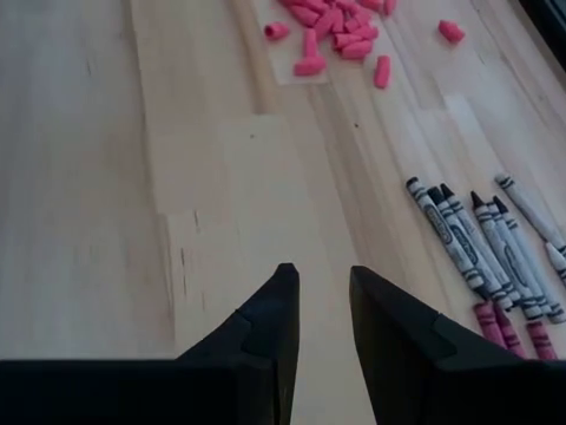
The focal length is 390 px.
**Question:** To put the pink crayon at (482, 308) at the image centre by turning the camera, should the camera turn right or left?
A. left
B. right
**Answer:** B.

**Question:** With sorted(objs, key=lambda o: o.x), would the grey crayon at (555, 314) appear before or after a detection at the image's centre column?
A. after
B. before
**Answer:** A.

**Question:** Would a small move of the gripper to the camera's right take it farther from the pink crayon at (482, 308)?
A. yes
B. no
**Answer:** B.

